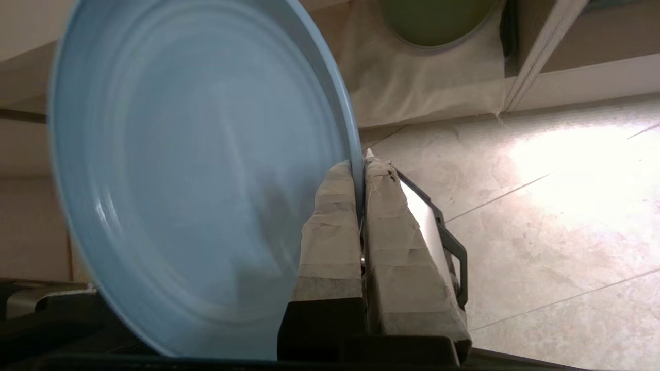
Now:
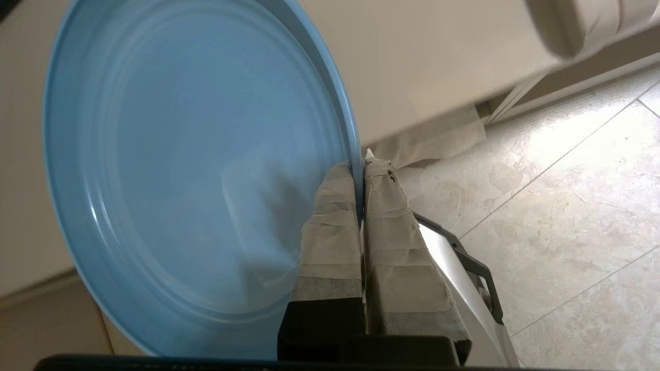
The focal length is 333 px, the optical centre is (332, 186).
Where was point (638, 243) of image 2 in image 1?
[620, 268]
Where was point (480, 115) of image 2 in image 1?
[506, 73]
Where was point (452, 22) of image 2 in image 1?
out of view
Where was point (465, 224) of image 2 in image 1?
[454, 209]
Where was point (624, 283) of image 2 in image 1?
[594, 305]
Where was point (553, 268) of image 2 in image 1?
[529, 274]
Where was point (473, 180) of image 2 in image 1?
[475, 167]
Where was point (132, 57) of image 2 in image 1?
out of view
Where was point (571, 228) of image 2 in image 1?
[558, 238]
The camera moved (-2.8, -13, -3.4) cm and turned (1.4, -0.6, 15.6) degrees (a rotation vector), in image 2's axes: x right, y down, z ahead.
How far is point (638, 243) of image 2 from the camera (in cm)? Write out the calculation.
In image 1: (620, 268)
Lens distortion: small
Without the rotation = (620, 268) rotated by (-1.4, 0.6, -15.6) degrees = (640, 195)
Shift in y = 195 - 243 = -48 px
Pixels from centre = 195 - 186 = 9 px
Depth = (focal length · move down - pixels from centre · move ahead) / shift = (333 · (-13) - 9 · (-3.4)) / (-48) = (-4329 - (-30.6)) / (-48) = -4298.4 / (-48) = 89.5 cm
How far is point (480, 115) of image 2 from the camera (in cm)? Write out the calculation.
In image 1: (506, 73)
Lens distortion: small
Without the rotation = (506, 73) rotated by (-1.4, 0.6, -15.6) degrees = (473, 39)
Shift in y = 39 - 115 = -76 px
Pixels from centre = 39 - 186 = -147 px
Depth = (focal length · move down - pixels from centre · move ahead) / shift = (333 · (-13) - (-147) · (-3.4)) / (-76) = (-4329 - 499.8) / (-76) = -4828.8 / (-76) = 63.5 cm
